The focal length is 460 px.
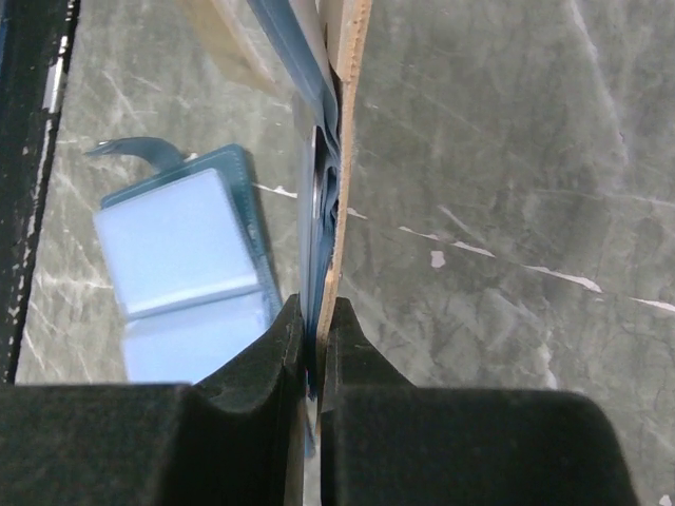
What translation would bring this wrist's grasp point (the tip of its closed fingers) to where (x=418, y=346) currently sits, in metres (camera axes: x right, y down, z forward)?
(0.041, 0.023, 0.053)

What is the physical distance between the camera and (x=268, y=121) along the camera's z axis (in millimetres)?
229

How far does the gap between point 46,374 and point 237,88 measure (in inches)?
9.05

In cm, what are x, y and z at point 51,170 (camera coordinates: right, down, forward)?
(-18.6, -5.4, 29.6)

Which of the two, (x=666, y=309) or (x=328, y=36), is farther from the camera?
(x=666, y=309)

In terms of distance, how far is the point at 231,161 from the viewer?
229 millimetres

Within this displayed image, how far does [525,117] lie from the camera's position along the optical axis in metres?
0.182

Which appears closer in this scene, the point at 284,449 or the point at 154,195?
the point at 284,449

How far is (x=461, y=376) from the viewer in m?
0.195

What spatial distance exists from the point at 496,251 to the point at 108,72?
0.245 m

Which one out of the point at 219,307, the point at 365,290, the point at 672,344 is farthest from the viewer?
the point at 219,307

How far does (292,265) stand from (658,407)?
16.1 centimetres

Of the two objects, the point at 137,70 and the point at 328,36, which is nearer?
the point at 328,36

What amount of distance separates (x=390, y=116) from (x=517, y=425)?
188 mm

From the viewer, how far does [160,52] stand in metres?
0.255

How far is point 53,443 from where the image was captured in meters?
0.031

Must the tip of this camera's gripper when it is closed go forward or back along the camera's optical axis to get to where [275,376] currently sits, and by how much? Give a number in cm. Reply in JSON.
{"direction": "back", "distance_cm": 6.7}

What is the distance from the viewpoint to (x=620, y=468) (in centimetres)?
3.0

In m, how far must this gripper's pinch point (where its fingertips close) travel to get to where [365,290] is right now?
0.065

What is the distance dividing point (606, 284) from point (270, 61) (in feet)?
0.597

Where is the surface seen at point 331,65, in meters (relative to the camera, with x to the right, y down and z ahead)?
(-0.001, -0.037, 0.091)

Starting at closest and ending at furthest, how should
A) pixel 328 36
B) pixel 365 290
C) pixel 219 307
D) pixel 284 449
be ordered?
pixel 284 449 → pixel 328 36 → pixel 365 290 → pixel 219 307

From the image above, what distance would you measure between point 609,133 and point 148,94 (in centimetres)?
23.3

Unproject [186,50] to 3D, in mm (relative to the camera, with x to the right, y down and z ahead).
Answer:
(-83, -111, 249)

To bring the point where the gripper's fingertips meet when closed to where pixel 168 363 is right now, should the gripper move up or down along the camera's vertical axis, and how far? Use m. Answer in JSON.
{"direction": "down", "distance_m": 0.041}

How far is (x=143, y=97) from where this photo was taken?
26.2 cm

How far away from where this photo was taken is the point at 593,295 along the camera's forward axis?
0.174 metres
